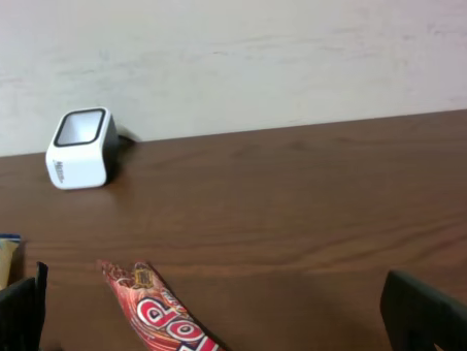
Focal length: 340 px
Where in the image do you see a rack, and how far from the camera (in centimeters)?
I can't tell, because I don't see any rack.
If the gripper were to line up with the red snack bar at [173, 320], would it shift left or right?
To line up with the red snack bar at [173, 320], the gripper must shift left.
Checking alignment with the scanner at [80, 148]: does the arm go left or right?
Compared with the jaws, the scanner at [80, 148] is off to the left.
